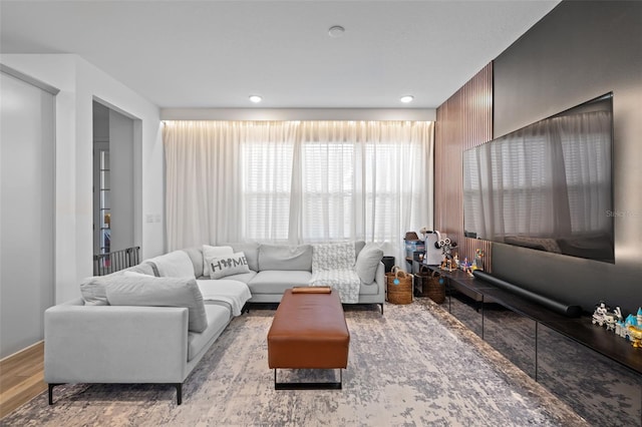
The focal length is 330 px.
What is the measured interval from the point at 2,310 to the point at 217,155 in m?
2.91

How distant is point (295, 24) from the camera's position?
2553 mm

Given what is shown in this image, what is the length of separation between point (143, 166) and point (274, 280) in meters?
2.30

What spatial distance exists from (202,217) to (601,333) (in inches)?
178

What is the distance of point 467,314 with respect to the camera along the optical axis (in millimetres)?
2971

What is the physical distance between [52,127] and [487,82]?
4295 millimetres

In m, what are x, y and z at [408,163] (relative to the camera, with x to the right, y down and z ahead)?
(1.31, -0.74, 4.85)

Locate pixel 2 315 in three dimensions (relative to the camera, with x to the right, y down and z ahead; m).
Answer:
(-2.62, 0.84, 2.67)

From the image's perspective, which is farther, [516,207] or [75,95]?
[75,95]

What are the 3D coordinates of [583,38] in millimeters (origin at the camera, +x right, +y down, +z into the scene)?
(1713, -1143, 2123)

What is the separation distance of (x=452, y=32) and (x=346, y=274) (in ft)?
9.07

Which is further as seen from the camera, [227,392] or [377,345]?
[377,345]

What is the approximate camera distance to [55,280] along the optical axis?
3.03 meters

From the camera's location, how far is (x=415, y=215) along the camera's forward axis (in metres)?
4.86

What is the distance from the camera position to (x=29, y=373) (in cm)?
243

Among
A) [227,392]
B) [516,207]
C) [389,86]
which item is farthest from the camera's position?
[389,86]

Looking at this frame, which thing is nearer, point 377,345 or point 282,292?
point 377,345

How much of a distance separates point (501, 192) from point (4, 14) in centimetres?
412

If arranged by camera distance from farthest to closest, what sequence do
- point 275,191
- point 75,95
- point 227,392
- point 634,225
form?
point 275,191 > point 75,95 > point 227,392 > point 634,225

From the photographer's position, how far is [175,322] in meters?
1.99

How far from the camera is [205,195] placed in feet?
15.7

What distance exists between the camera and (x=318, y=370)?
97.0 inches

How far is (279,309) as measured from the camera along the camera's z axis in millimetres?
2701
